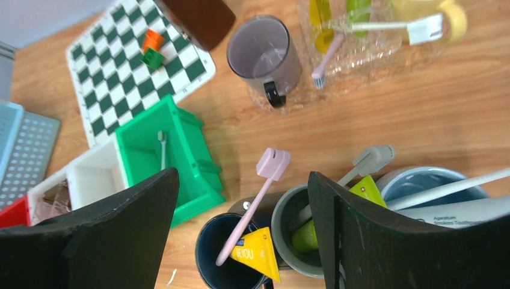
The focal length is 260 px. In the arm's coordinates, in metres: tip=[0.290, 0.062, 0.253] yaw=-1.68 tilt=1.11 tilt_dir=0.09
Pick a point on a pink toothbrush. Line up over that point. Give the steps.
Pink toothbrush: pixel (273, 162)
Spot straight below the gripper: (311, 185)
Error right in the picture ~ -0.005 m
Error up in the picture ~ 0.016 m
Picture right, in the arm's axes = (cos(yaw), sin(yaw)) = (cos(-1.68), sin(-1.68)) = (-0.109, -0.994)
Picture up, in the arm's axes = (-sin(yaw), cos(yaw)) = (0.994, -0.109)
Move = error right * picture right + error up * picture up = -0.005 * (-0.109, -0.994) + 0.016 * (0.994, -0.109) = (0.016, 0.003) m
Target = tip + move = (0.290, 0.062) + (0.016, 0.003) = (0.306, 0.065) m
Length of the move = sqrt(0.016**2 + 0.003**2) = 0.016 m
Lined up before moving (within 0.02 m)? 0.016 < 0.02, so yes
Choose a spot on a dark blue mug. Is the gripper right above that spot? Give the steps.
Dark blue mug: pixel (233, 275)
Spot straight below the gripper: (311, 185)
Error right in the picture ~ -0.084 m
Error up in the picture ~ -0.107 m
Picture right, in the arm's axes = (cos(yaw), sin(yaw)) = (cos(-1.68), sin(-1.68)) = (-0.109, -0.994)
Picture up, in the arm's axes = (-sin(yaw), cos(yaw)) = (0.994, -0.109)
Move = error right * picture right + error up * picture up = -0.084 * (-0.109, -0.994) + (-0.107) * (0.994, -0.109) = (-0.097, 0.095) m
Target = tip + move = (0.290, 0.062) + (-0.097, 0.095) = (0.193, 0.157) m
Length of the move = sqrt((-0.097)**2 + 0.095**2) = 0.136 m
Lined up (within 0.02 m)? 0.136 >= 0.02, so no
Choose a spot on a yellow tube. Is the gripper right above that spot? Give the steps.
Yellow tube: pixel (252, 253)
Spot straight below the gripper: (311, 185)
Error right in the picture ~ -0.040 m
Error up in the picture ~ -0.069 m
Picture right, in the arm's axes = (cos(yaw), sin(yaw)) = (cos(-1.68), sin(-1.68)) = (-0.109, -0.994)
Picture up, in the arm's axes = (-sin(yaw), cos(yaw)) = (0.994, -0.109)
Move = error right * picture right + error up * picture up = -0.040 * (-0.109, -0.994) + (-0.069) * (0.994, -0.109) = (-0.064, 0.047) m
Target = tip + move = (0.290, 0.062) + (-0.064, 0.047) = (0.226, 0.109) m
Length of the move = sqrt((-0.064)**2 + 0.047**2) = 0.079 m
Lined up (within 0.02 m)? 0.079 >= 0.02, so no
